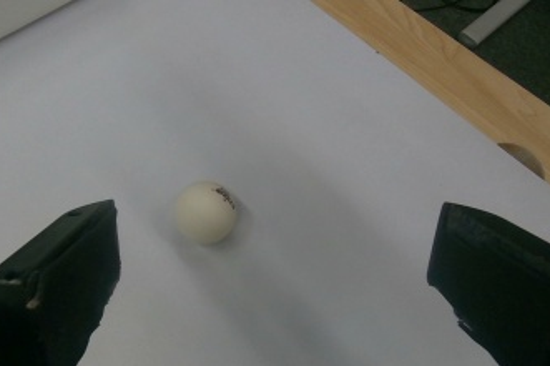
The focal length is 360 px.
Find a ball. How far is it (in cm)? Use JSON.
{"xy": [206, 213], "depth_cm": 21.7}
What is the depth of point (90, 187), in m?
0.258
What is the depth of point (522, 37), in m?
1.209
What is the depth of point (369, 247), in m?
0.258
